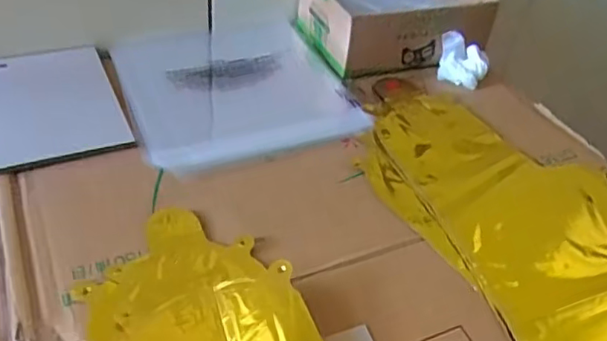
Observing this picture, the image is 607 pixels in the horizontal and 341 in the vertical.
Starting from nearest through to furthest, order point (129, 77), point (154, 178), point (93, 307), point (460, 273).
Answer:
point (93, 307) < point (460, 273) < point (154, 178) < point (129, 77)

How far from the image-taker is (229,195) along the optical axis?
48.5 cm

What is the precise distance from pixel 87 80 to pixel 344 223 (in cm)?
43.3

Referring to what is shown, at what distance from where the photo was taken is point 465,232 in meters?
0.476

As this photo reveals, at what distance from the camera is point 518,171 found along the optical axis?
53.3 centimetres

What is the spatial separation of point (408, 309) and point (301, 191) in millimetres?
136

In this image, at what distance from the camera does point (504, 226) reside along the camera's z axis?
485 millimetres

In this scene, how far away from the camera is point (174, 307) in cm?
39.3

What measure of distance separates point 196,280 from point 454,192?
0.232 meters

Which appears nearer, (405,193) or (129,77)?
(405,193)

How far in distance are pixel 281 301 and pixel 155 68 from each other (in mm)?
316

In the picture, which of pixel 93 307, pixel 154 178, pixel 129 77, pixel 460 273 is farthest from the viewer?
pixel 129 77

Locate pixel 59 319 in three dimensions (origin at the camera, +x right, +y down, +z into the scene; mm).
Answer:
(-158, 97, 388)

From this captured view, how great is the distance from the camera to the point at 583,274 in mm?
454

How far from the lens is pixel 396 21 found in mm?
615

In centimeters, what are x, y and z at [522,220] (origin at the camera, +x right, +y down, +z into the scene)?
(17.9, 4.1, 48.9)

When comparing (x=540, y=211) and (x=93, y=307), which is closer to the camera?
(x=93, y=307)

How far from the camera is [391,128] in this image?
1.861ft

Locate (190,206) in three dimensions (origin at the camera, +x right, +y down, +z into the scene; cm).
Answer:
(-8.9, 2.8, 47.0)

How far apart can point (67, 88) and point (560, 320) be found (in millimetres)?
594

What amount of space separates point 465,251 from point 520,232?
0.178 feet

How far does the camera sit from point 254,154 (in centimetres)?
53.2

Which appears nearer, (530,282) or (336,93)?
(530,282)
